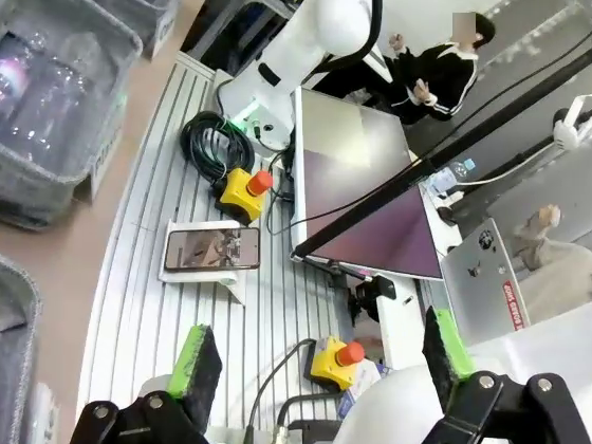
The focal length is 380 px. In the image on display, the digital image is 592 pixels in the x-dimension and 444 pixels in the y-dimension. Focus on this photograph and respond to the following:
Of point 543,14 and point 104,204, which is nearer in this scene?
point 104,204

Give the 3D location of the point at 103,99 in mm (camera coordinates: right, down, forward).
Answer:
(-230, -145, 401)

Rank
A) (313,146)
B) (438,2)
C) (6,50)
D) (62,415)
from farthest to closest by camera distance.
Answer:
(438,2)
(313,146)
(6,50)
(62,415)

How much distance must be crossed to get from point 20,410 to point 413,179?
49.2 centimetres

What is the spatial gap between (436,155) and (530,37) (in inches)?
120.39

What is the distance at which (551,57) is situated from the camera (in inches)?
90.67

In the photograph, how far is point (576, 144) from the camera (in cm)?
103.4

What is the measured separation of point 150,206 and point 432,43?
3.52 meters

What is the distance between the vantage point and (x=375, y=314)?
759mm

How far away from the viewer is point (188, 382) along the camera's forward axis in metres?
0.11

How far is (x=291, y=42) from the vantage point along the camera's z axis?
2.346 ft

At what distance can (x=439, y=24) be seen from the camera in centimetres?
308.7

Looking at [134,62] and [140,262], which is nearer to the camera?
[134,62]

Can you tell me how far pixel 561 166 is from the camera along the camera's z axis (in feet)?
7.04

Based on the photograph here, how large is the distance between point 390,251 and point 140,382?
56.4cm

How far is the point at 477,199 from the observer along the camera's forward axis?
267.7 cm

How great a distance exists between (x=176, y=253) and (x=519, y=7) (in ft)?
11.90

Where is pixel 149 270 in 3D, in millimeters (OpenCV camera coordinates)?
(-221, 72, 546)

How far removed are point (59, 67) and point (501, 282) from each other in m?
0.96

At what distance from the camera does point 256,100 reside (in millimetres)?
791

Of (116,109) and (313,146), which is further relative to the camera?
(313,146)

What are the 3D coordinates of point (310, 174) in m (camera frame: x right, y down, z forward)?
(0.033, -0.109, 0.879)

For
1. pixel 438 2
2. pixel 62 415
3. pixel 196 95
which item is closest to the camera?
pixel 62 415
